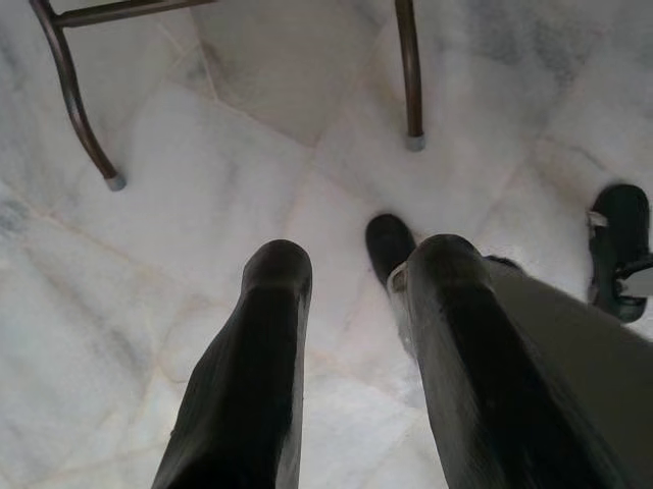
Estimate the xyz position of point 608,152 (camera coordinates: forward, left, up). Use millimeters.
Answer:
(558, -377, 126)

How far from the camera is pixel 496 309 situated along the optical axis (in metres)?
0.072

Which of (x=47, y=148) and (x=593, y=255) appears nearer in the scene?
(x=593, y=255)

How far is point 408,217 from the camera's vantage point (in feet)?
1.953

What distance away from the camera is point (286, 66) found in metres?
0.585

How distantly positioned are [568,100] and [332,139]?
32.4 centimetres

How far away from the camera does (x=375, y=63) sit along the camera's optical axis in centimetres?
57.2

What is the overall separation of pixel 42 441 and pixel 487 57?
937 mm

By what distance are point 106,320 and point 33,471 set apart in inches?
12.60

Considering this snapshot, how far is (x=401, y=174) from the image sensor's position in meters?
0.588

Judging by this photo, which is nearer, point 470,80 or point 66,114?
point 470,80

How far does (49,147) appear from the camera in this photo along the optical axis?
24.95 inches

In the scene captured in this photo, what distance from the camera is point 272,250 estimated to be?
9.0 centimetres

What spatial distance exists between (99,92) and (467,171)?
0.553 meters

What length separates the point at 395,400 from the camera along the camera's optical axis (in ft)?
2.066

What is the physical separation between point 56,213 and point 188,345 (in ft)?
0.966

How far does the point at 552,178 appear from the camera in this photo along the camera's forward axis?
570 mm

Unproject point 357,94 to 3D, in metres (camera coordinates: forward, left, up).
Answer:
(0.580, -0.038, 0.212)

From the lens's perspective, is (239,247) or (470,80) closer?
(470,80)

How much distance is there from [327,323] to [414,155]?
0.278 metres

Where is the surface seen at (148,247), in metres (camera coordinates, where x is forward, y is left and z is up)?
(0.639, 0.281, -0.003)
